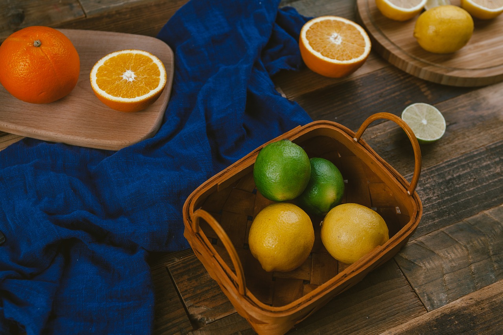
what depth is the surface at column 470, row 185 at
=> The camera is 57.0 cm from the surface at column 470, row 185.
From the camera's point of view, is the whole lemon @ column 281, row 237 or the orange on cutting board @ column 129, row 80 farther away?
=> The orange on cutting board.
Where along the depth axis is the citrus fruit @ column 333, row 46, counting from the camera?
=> I'd estimate 60.1 cm.
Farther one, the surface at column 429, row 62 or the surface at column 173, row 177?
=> The surface at column 429, row 62 is deeper.
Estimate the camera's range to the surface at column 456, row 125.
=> 60.8 cm, roughly.
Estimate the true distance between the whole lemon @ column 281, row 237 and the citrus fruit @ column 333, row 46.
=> Estimated: 25.0 cm.
